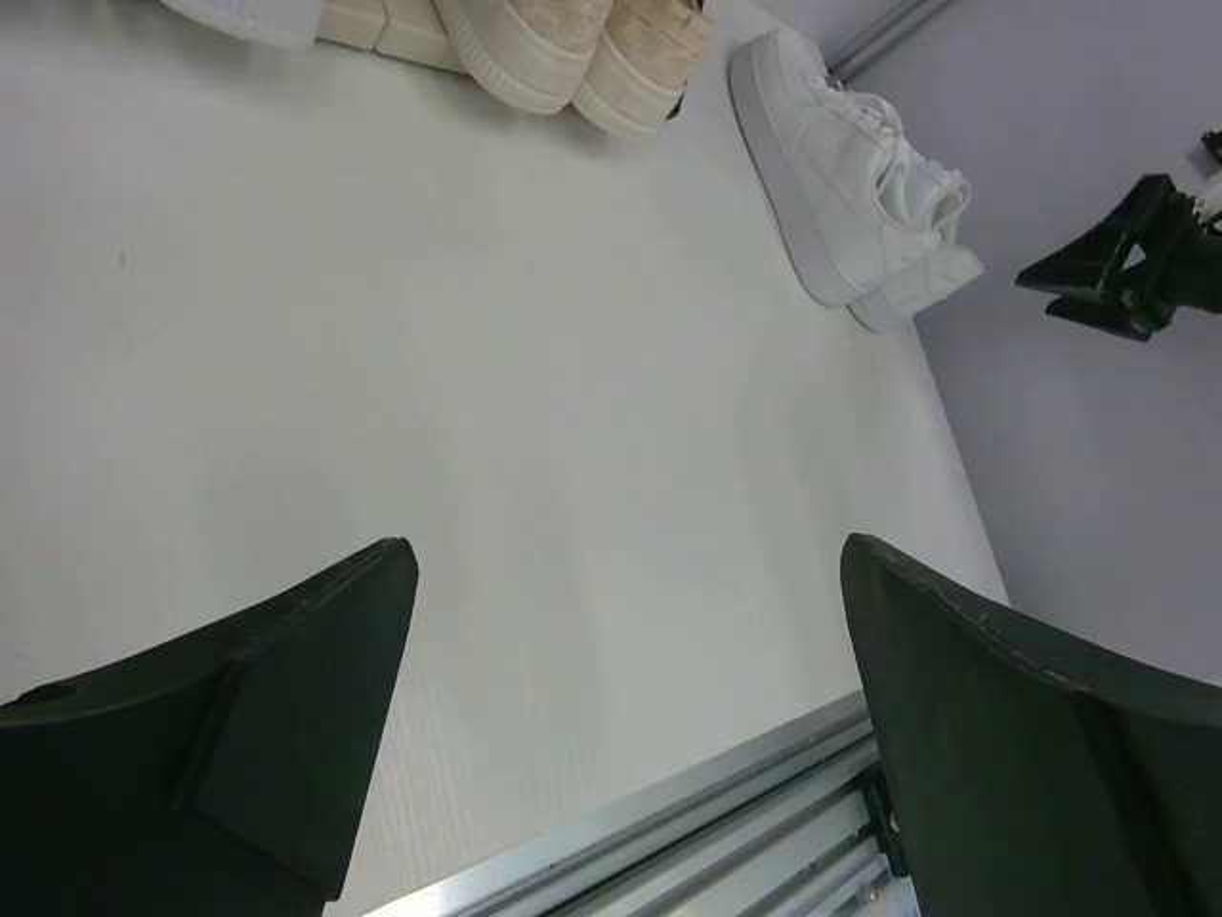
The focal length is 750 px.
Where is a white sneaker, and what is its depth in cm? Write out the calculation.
Position in the image: (829, 151)
Endpoints: (766, 185), (900, 134)
Apparent span = sqrt((900 - 766)**2 + (185 - 134)**2) = 143 px
Actual span ~ 11.9 cm
Distance = focal length * actual span / apparent span = 750 * 11.9 / 143 = 62.4 cm
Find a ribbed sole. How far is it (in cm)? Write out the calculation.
Position in the image: (617, 96)
Endpoints: (596, 125), (636, 72)
Apparent span = sqrt((636 - 596)**2 + (125 - 72)**2) = 66 px
Actual span ~ 4.1 cm
Distance = focal length * actual span / apparent span = 750 * 4.1 / 66 = 46.6 cm
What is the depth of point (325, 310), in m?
0.355
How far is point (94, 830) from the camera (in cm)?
6.2
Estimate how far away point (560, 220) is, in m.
0.486
